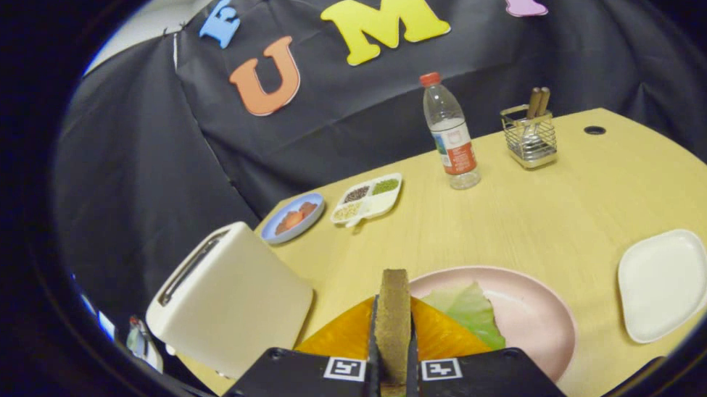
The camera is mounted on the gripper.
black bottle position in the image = no black bottle in this image
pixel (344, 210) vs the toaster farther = pixel (344, 210)
